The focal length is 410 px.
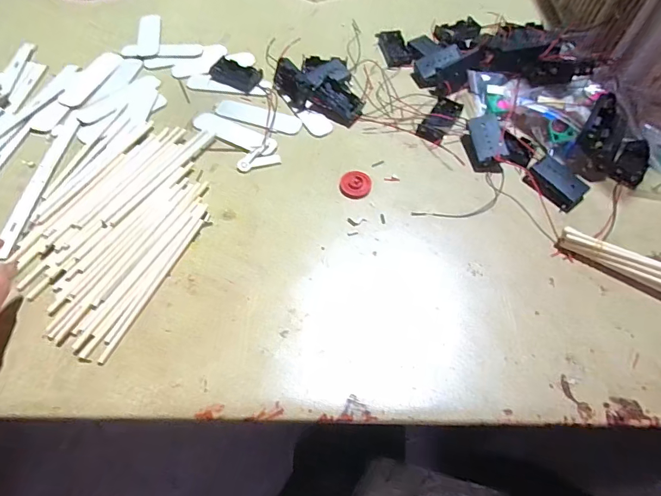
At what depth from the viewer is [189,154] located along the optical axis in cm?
44.5

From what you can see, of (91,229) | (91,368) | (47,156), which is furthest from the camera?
(47,156)

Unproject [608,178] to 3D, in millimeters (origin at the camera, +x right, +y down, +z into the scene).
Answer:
(304, -76, 449)

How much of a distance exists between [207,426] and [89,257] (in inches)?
26.74

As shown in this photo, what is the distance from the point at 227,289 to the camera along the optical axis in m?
0.371

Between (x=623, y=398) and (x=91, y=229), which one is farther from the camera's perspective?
(x=91, y=229)

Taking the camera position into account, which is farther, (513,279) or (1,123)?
(1,123)

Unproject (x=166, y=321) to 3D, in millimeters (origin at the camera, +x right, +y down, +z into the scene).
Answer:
(-141, 63, 353)

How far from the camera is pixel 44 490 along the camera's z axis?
0.821 m

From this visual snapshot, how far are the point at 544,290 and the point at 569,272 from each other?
0.107 ft

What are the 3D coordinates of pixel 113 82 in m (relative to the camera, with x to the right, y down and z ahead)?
(-0.265, -0.202, 0.501)

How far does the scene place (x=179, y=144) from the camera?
0.446 metres

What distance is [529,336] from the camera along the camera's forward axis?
13.92 inches

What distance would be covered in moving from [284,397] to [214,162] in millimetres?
259

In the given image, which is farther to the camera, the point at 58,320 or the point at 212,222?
the point at 212,222

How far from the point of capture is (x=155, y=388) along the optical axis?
1.052 ft

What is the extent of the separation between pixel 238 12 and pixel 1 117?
339 millimetres

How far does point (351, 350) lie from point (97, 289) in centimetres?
22.6

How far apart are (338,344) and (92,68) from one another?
462 millimetres

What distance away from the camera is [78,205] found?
1.303ft

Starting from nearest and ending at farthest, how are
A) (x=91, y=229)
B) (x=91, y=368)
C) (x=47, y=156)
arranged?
(x=91, y=368) < (x=91, y=229) < (x=47, y=156)

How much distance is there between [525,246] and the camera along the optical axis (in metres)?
0.403

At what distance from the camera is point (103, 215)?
39.0cm
